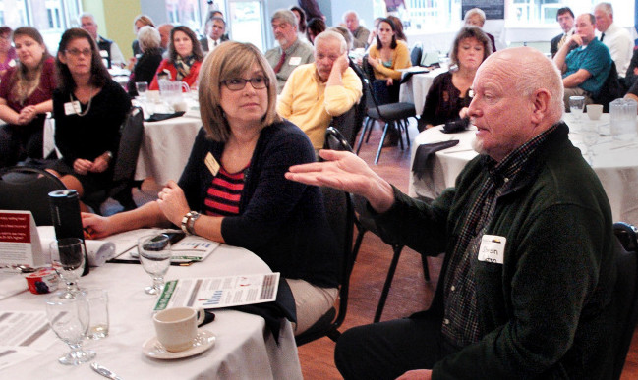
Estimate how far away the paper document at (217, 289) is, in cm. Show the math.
Endpoints: (158, 297), (278, 289)
Actual span ~ 29.4 cm
Span in pixels = sqrt((278 - 158)**2 + (297 - 289)**2) = 120 px
Focal length ~ 620 px
Depth = focal length * actual span / span in pixels = 620 * 29.4 / 120 = 151.9 cm
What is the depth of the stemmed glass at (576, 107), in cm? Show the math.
Endpoints: (577, 96), (577, 119)
Actual span ~ 13.3 cm
Span in pixels = 119 - 96 = 23 px
Depth = focal length * actual span / span in pixels = 620 * 13.3 / 23 = 358.5 cm
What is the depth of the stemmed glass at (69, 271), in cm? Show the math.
Endpoints: (66, 237), (73, 299)
Actual span ~ 15.9 cm
Span in pixels = sqrt((73 - 66)**2 + (299 - 237)**2) = 62 px
Depth = focal length * actual span / span in pixels = 620 * 15.9 / 62 = 159.0 cm
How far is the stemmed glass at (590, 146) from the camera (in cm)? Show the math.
Endpoints: (589, 120), (593, 165)
Actual span ~ 22.6 cm
Span in pixels = sqrt((593 - 589)**2 + (165 - 120)**2) = 45 px
Depth = focal length * actual span / span in pixels = 620 * 22.6 / 45 = 311.4 cm
